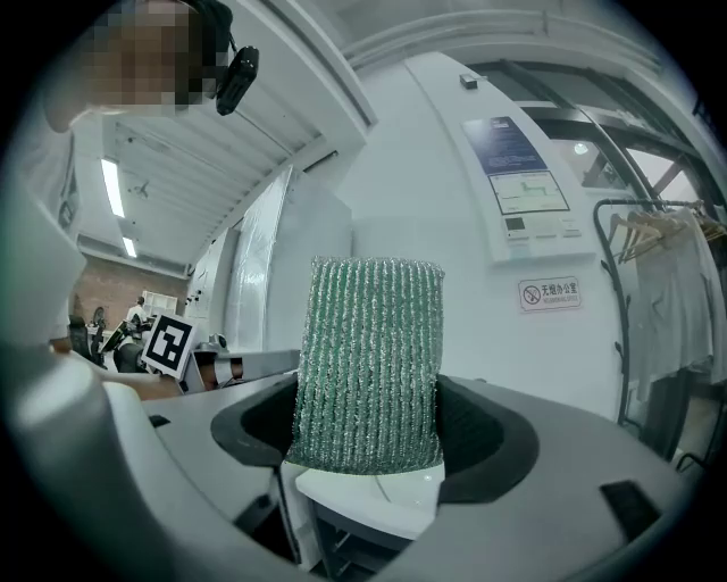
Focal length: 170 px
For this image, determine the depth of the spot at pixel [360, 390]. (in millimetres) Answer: 79 millimetres
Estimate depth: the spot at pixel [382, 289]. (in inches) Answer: 3.7 inches
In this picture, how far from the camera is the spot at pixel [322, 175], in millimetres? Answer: 1128 millimetres
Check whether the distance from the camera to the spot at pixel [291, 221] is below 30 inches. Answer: yes
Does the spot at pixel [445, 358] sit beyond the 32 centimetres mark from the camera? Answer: yes
